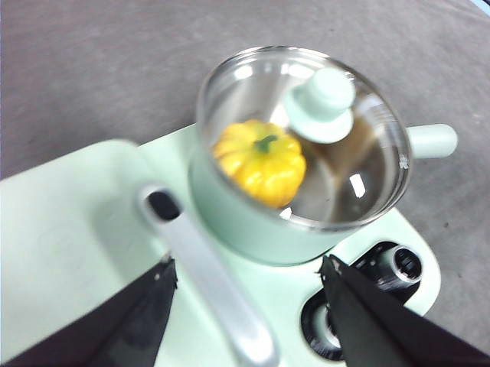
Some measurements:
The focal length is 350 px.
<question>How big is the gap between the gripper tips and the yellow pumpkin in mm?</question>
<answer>About 144 mm.</answer>
